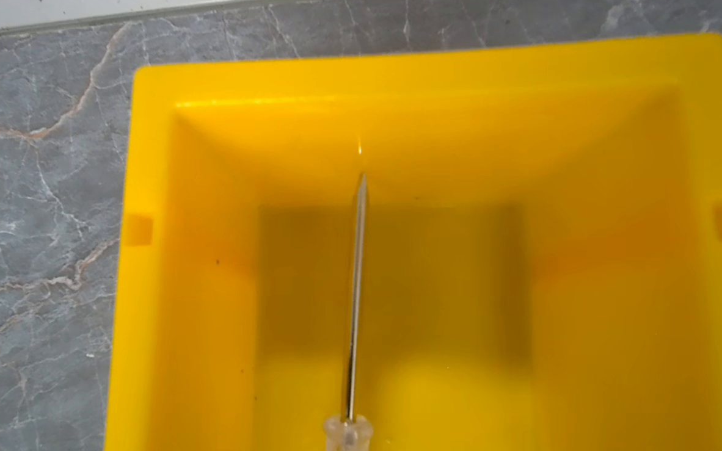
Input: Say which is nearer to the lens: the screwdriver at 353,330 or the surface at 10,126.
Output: The screwdriver at 353,330
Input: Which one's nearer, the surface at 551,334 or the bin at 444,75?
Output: The bin at 444,75
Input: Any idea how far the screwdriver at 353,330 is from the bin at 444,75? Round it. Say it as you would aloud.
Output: Nine centimetres
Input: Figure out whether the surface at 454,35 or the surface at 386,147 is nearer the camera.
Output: The surface at 386,147
